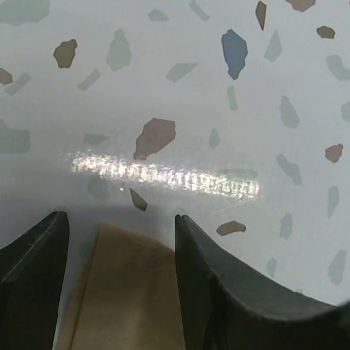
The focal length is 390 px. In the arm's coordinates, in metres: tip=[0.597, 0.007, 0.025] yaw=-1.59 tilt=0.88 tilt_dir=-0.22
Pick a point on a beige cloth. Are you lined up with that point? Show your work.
Beige cloth: at (121, 314)
Spot straight below the gripper: (115, 218)
Offset right in the picture ≈ 0.002 m
Offset up in the picture ≈ -0.040 m
Picture right, in the arm's axes = (cos(yaw), sin(yaw)) = (cos(-1.59), sin(-1.59)) = (-0.019, -1.000)
Picture up, in the arm's axes = (-sin(yaw), cos(yaw)) = (1.000, -0.019)
Move = offset right * picture right + offset up * picture up = 0.002 * (-0.019, -1.000) + (-0.040) * (1.000, -0.019) = (-0.040, -0.001) m
New position = tip + move = (0.597, 0.007) + (-0.040, -0.001) = (0.557, 0.006) m
Length of the move = sqrt((-0.040)^2 + (-0.001)^2) = 0.040 m
Lined up (within 0.02 m)? 0.040 >= 0.02, so no
